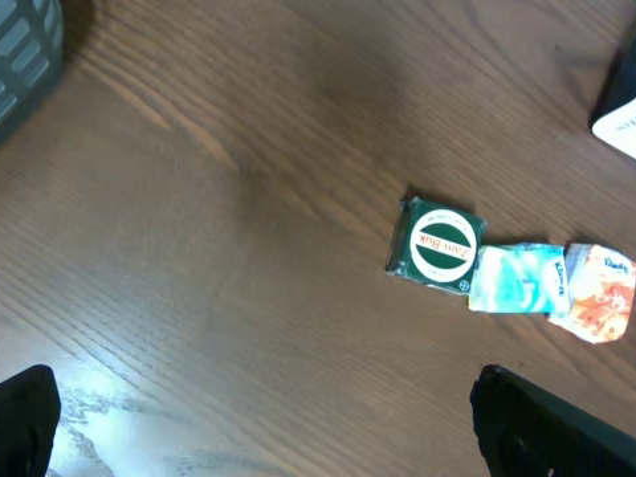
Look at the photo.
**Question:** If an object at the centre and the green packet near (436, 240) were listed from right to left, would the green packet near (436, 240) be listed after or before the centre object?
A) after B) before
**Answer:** B)

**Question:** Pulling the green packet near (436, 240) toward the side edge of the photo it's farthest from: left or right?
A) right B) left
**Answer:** B)

